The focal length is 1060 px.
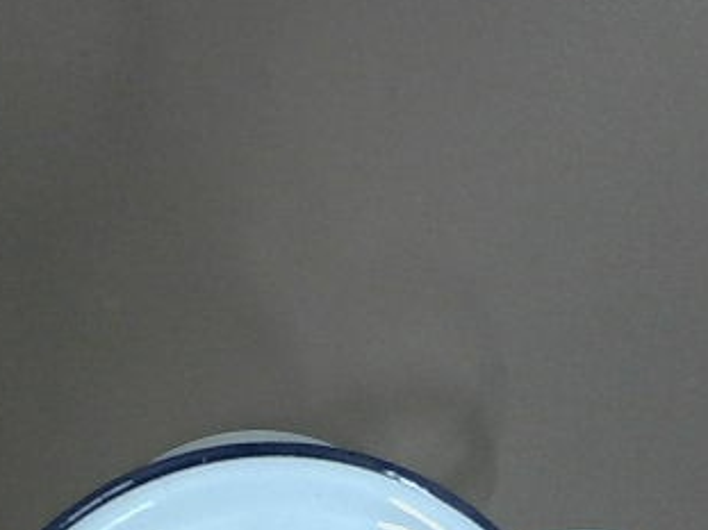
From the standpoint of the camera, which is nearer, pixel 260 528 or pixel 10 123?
pixel 260 528

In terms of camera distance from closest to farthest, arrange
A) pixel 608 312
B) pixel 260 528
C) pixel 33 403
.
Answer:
1. pixel 260 528
2. pixel 33 403
3. pixel 608 312

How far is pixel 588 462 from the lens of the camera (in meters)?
0.279

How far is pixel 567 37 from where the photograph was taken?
287 millimetres

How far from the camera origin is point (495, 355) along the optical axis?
27.8 cm

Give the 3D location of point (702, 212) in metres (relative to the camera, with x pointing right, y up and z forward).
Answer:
(0.092, 0.014, 0.288)

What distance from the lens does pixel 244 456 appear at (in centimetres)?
16.8

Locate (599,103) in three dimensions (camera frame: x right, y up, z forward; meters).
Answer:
(0.065, 0.043, 0.286)

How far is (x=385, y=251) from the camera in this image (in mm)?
276

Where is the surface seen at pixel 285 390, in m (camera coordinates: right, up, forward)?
(-0.018, -0.032, 0.270)

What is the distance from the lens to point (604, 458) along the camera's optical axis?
0.279 metres

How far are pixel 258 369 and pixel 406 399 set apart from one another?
39 millimetres

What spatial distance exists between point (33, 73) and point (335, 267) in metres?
0.092

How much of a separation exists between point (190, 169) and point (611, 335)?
4.66 inches

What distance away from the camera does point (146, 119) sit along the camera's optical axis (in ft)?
0.890

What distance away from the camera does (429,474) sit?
273 mm

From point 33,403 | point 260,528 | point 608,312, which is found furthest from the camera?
point 608,312

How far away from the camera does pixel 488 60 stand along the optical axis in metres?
0.283

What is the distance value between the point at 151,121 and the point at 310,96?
42 mm

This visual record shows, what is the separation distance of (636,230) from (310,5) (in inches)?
4.10

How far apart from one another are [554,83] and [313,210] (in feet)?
0.238

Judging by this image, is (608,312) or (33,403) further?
(608,312)

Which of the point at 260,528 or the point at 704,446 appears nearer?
the point at 260,528
